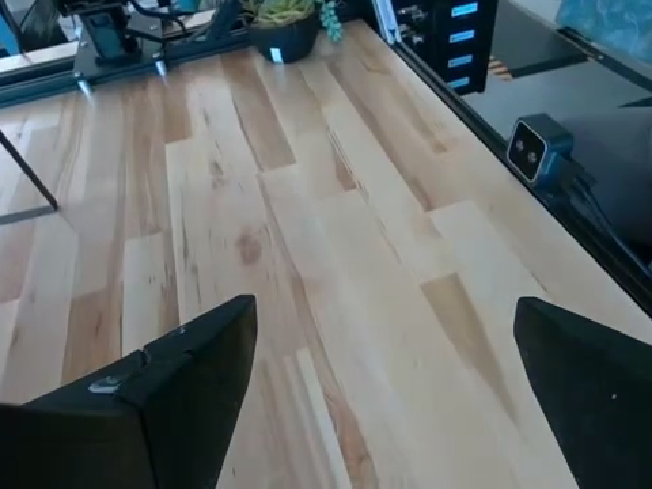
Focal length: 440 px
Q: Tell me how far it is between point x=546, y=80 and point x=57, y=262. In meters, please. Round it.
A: 2.58 m
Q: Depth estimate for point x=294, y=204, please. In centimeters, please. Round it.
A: 42 cm
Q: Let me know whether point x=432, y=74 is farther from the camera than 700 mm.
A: no
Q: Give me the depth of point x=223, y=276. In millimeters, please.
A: 374 mm
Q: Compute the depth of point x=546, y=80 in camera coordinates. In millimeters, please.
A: 2337 mm
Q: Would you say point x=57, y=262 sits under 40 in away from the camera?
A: yes
